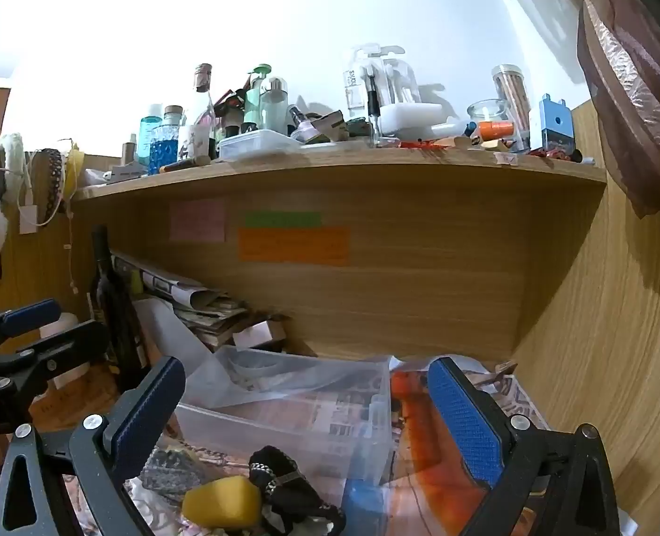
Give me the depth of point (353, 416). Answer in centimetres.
37.7 centimetres
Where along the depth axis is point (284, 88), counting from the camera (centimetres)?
35.7 centimetres
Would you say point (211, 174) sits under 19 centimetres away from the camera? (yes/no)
No
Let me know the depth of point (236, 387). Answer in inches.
16.7 inches
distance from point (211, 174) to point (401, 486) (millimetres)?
398 millimetres
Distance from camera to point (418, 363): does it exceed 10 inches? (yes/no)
Yes
